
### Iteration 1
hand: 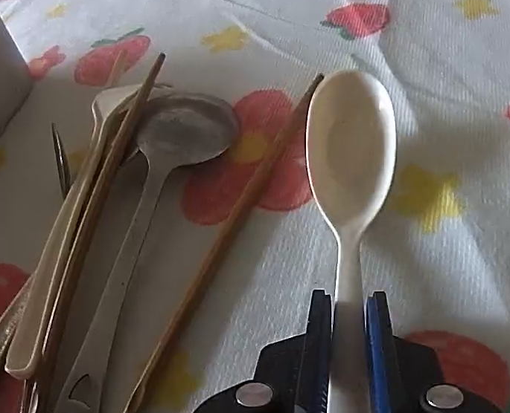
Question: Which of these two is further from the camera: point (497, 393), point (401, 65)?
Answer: point (401, 65)

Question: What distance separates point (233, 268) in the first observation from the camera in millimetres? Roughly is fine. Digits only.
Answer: 152

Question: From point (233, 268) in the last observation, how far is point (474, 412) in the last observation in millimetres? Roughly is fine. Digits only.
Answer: 96


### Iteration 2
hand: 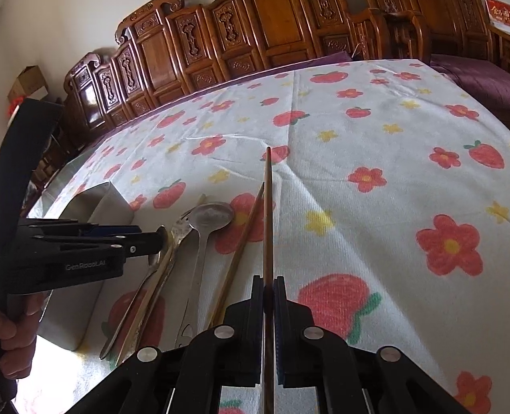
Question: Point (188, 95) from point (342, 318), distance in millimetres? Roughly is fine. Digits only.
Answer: 1346

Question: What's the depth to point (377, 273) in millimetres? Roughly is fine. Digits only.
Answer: 144


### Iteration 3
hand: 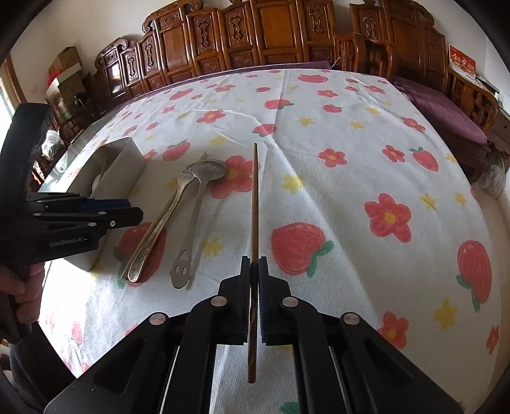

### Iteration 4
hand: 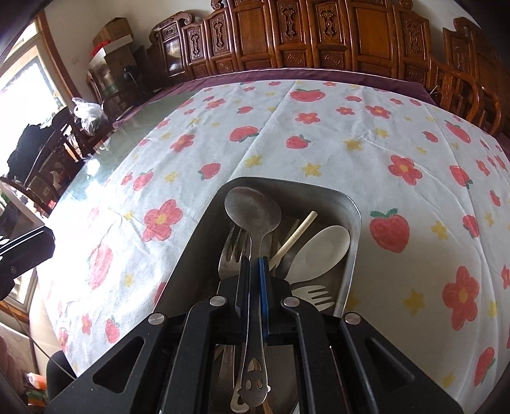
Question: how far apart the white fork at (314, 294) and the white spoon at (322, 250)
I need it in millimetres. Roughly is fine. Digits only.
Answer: 39

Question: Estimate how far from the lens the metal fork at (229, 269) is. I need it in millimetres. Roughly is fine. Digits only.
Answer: 146

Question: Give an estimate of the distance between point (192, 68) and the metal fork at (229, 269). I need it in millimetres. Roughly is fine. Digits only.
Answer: 1574


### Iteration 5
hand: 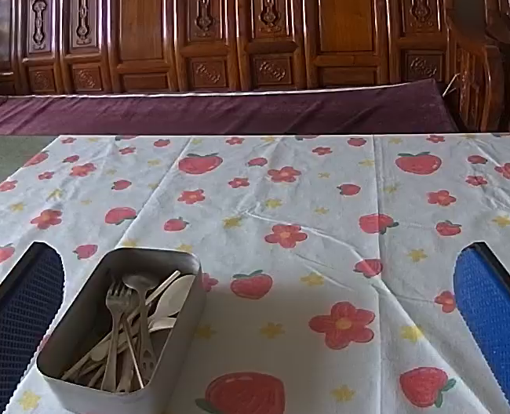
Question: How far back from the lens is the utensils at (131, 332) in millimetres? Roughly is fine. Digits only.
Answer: 498

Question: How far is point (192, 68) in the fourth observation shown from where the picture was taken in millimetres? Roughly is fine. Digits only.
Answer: 1129

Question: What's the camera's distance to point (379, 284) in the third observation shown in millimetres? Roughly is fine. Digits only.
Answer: 129

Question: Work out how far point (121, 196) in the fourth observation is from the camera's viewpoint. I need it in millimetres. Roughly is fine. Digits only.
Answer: 310

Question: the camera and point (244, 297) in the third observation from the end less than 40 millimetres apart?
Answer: Nope.

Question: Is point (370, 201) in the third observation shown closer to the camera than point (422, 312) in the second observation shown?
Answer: Nope.

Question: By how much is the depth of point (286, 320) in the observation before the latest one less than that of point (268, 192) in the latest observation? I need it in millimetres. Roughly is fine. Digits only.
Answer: 688

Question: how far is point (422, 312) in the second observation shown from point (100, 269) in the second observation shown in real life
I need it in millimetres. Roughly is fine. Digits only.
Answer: 191

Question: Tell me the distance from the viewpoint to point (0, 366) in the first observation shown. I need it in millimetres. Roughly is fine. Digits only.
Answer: 146

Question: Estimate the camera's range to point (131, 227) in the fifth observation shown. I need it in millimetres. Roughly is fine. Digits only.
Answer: 707

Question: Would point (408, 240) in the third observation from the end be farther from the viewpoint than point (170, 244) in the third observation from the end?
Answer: Nope.

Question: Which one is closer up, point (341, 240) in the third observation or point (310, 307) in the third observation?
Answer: point (310, 307) in the third observation

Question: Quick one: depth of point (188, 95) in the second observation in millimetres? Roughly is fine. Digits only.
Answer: 1214

